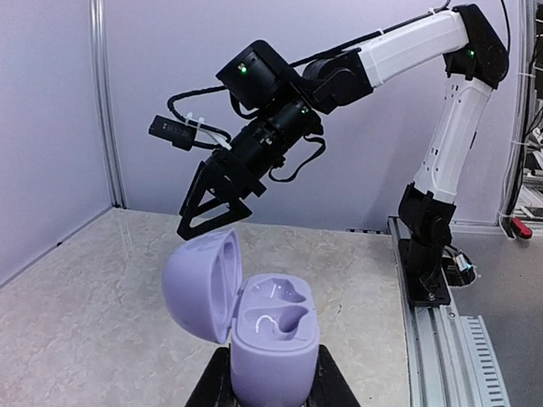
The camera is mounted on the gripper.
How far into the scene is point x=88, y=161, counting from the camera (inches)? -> The depth is 30.3 in.
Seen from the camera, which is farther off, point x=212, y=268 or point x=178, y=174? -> Point x=178, y=174 is deeper.
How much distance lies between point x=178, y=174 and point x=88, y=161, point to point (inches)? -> Somewhere around 9.7 in.
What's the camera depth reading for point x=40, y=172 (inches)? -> It's 24.2 in away.
